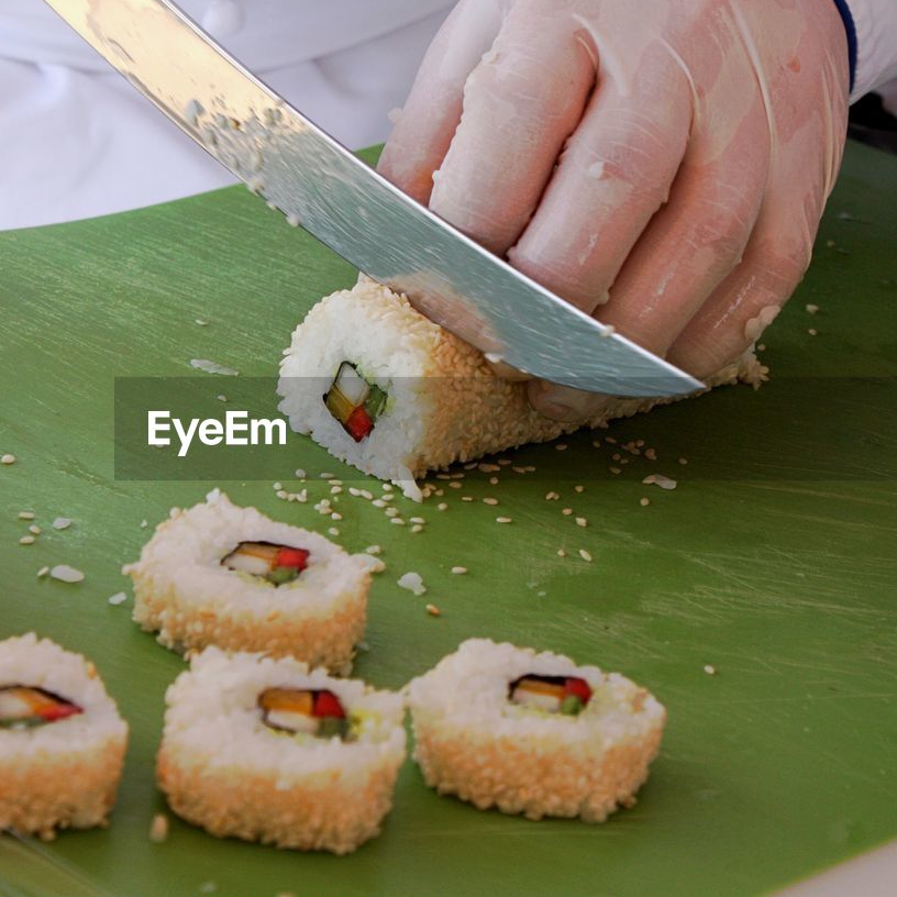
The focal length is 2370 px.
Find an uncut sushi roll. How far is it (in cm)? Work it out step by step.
Pixel: (413, 390)
Opposite edges: (281, 374), (755, 381)
Size in the image = sqrt((755 - 281)**2 + (381 - 374)**2) = 474 px
Actual size ~ 10.5 cm
Depth = focal length * actual size / size in the image = 2370 * 10.5 / 474 = 52.5 cm
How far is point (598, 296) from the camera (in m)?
0.524
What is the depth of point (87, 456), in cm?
51.0
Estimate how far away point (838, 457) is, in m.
0.550
